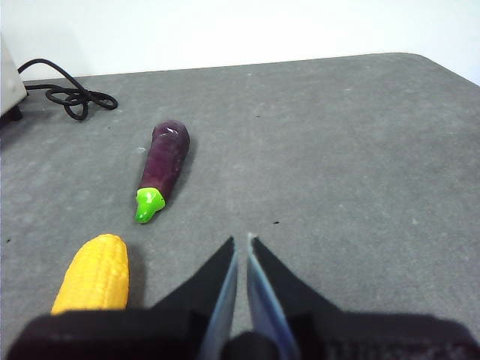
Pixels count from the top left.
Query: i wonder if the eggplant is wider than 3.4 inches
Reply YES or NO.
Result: NO
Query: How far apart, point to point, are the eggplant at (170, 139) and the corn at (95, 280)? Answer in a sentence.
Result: They're about 7.8 inches apart.
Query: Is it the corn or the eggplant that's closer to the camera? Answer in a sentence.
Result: I'd say the corn.
